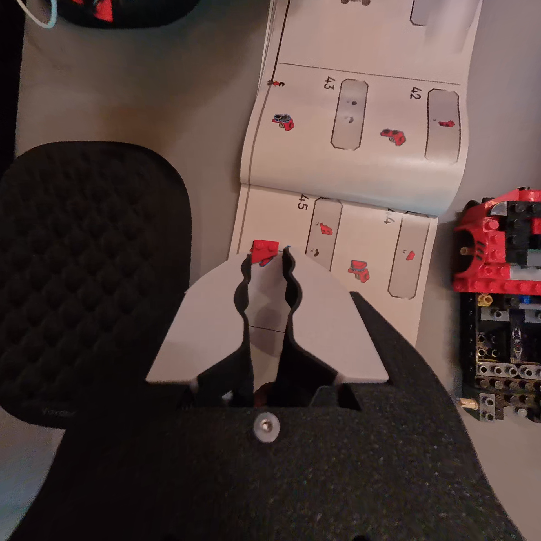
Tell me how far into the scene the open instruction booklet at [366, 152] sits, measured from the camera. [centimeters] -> It's 13.4 cm away.
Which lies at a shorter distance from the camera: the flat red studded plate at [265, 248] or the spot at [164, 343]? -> The closer one is the spot at [164, 343].
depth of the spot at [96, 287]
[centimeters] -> Approximately 13.8 cm.
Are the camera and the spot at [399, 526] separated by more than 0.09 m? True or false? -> False
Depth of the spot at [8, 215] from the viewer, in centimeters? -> Maybe 14.3 cm.
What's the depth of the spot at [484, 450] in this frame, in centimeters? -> Depth: 14.0 cm.
